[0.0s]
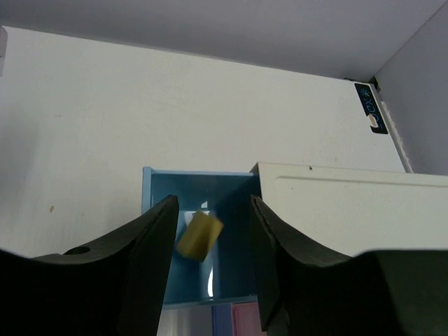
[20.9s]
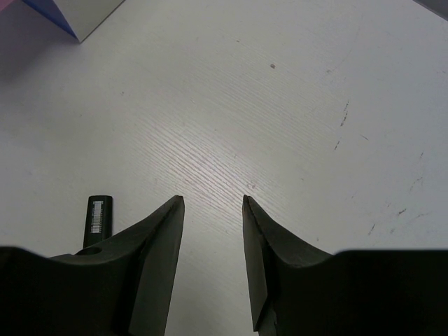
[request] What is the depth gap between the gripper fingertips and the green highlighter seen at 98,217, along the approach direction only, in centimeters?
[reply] 5.7 cm
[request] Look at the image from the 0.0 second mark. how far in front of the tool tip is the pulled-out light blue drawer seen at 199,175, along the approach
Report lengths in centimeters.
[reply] 2.1 cm
